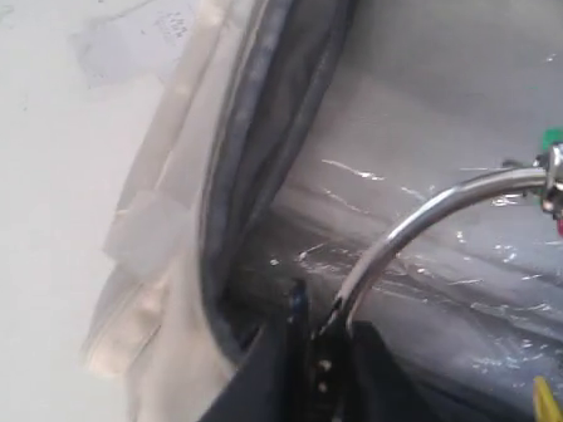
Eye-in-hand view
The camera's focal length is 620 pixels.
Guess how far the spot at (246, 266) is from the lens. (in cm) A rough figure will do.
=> 37 centimeters.
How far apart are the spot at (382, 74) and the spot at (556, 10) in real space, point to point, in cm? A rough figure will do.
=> 11 centimeters.
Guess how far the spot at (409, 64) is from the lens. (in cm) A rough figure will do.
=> 37 centimeters.
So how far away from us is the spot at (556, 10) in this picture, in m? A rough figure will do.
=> 0.36 meters.
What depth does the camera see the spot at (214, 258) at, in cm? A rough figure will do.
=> 26 centimeters.
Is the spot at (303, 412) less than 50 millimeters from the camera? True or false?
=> False.
